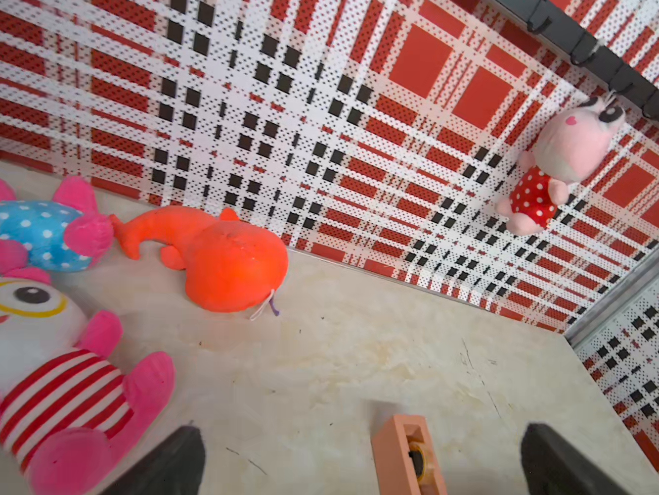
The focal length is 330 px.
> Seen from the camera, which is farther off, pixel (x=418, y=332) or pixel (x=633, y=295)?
pixel (x=633, y=295)
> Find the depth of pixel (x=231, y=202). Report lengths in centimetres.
around 60.0 cm
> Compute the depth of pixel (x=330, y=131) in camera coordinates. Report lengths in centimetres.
around 52.8 cm
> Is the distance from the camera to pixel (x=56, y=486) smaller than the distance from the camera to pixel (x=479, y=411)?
yes
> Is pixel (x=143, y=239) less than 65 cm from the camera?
yes
